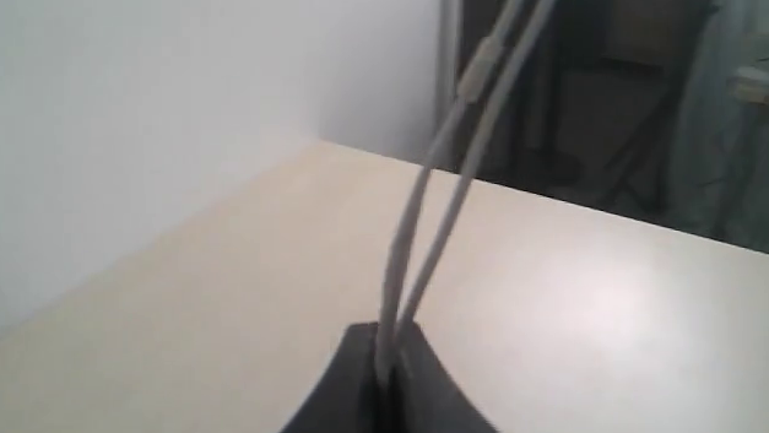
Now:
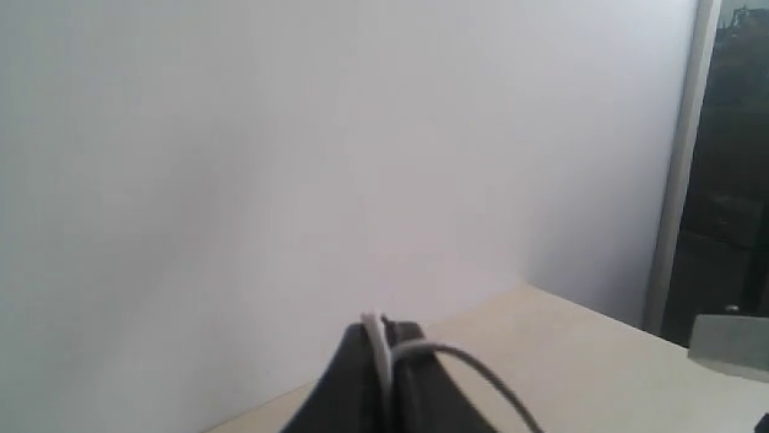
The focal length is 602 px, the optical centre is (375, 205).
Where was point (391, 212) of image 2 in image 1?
[138, 63]
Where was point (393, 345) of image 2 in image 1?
on the gripper
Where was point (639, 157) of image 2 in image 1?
out of view
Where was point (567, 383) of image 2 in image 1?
[373, 237]
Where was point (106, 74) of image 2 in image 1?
out of view
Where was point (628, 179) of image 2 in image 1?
[410, 19]
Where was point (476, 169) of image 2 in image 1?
[244, 4]
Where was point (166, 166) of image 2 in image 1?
out of view
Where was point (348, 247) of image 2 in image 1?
[83, 113]
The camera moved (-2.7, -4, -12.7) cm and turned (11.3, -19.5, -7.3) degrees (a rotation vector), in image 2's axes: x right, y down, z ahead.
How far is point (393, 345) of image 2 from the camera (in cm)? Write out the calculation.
Match in image 1: it moves with the camera, so can't triangulate
Estimated depth ≈ 10.3 cm
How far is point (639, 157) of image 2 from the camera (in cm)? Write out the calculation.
Match in image 1: out of view, so can't triangulate
Estimated depth ≈ 120.7 cm
